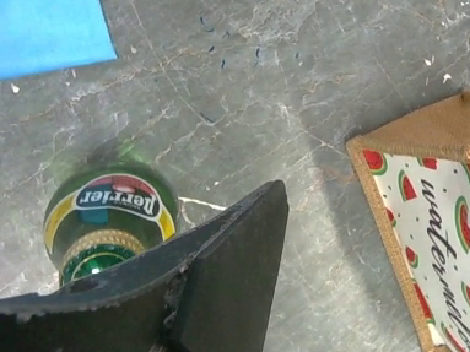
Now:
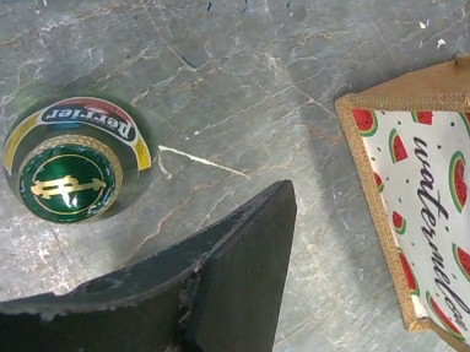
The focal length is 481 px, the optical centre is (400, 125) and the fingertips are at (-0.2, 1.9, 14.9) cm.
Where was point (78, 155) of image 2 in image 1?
[109, 253]
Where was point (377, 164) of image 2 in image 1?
[388, 201]
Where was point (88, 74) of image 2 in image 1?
[116, 136]
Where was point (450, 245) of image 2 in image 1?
[460, 283]
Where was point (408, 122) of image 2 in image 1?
[414, 165]
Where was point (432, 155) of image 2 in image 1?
[439, 197]
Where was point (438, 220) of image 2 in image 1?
[447, 258]
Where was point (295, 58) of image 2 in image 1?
[306, 105]
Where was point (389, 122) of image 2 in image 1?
[397, 163]
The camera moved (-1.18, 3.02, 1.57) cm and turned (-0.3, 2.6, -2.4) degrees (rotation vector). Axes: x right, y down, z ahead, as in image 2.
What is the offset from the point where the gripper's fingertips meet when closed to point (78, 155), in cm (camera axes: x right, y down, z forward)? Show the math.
In image 1: (109, 253)
Lens distortion: small
Corrected for the turn = (109, 253) rotated by (0.3, -2.6, 2.4) degrees = (73, 241)
Shift in y = 241 - 155 = 86 px
Pixels from centre = 241 - 125 = 116 px
Depth = (focal length × move down - pixels from centre × move ahead) / shift = (481 × 3.02 - 116 × 1.57) / 86 = (1452.62 - 182.12) / 86 = 1270.5 / 86 = 14.8 cm
Right of the camera ≈ -10.1 cm
Down from the camera ≈ 0.9 cm
From the fingertips = (right, down, depth) - fingertips = (-10.1, 0.9, 14.8) - (-0.2, 1.9, 14.9) = (-9.9, -1.0, -0.1) cm
Would the fingertips close on that exact spot? no
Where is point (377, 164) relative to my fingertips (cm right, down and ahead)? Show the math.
In image 1: (388, 201)
Lens distortion: small
Corrected for the turn = (388, 201) rotated by (0.3, -2.6, 2.4) degrees = (363, 198)
Shift in y = 198 - 164 = 34 px
Pixels from centre = 198 - 125 = 73 px
Depth = (focal length × move down - pixels from centre × move ahead) / shift = (481 × 3.02 - 73 × 1.57) / 34 = (1452.62 - 114.61) / 34 = 1338.01 / 34 = 39.4 cm
Right of the camera = (x - centre x) × depth / focal length = (377 - 400) × 39.4 / 481 = -1.9 cm
Down from the camera = (y - centre y) × depth / focal length = (164 - 125) × 39.4 / 481 = 3.2 cm
From the fingertips = (right, down, depth) - fingertips = (-1.9, 3.2, 39.4) - (-0.2, 1.9, 14.9) = (-1.7, 1.3, 24.5) cm
Would the fingertips close on that exact spot? no
